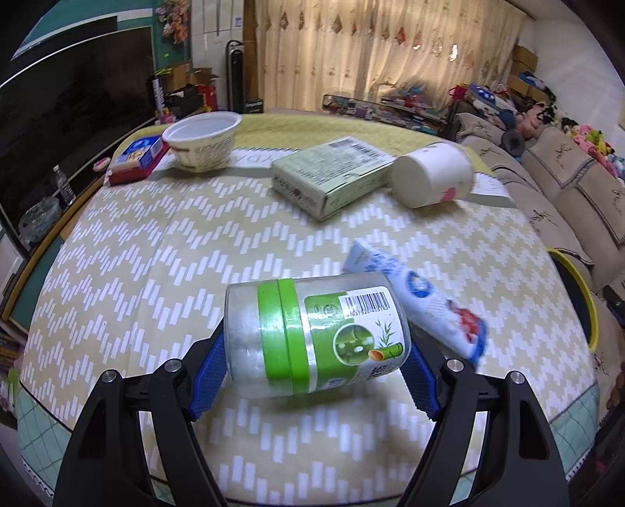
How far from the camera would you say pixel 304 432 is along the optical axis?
0.328ft

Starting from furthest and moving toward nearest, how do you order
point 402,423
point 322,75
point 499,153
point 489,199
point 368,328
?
point 322,75 → point 499,153 → point 489,199 → point 402,423 → point 368,328

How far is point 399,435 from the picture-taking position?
9.8cm

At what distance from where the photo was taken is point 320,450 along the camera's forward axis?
9.4 centimetres

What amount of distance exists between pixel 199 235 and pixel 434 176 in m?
0.20

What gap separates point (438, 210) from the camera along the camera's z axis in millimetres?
226

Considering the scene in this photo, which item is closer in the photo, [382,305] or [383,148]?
[382,305]

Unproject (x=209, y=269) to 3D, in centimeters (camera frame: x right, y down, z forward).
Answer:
(-7.1, 0.9, 16.0)

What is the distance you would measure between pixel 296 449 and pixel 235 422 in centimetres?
3.4

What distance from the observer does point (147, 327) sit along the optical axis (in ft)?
0.41

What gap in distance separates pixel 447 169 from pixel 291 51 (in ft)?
8.91

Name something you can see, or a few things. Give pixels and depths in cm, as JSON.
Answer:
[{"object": "green box", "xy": [332, 171], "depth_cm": 19.6}, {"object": "tipped white paper cup", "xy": [433, 174], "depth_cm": 18.2}, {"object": "white bowl", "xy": [205, 140], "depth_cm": 20.5}, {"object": "yellow zigzag cloth", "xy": [156, 254], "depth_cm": 16.3}]

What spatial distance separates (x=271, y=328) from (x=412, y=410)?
0.329 ft

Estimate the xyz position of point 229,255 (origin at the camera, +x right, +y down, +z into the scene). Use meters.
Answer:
(-0.059, -0.001, 0.169)

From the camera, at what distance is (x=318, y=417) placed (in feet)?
0.35

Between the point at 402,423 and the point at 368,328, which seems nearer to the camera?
the point at 368,328

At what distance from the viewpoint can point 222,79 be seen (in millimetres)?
1705

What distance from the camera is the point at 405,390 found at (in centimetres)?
11.6
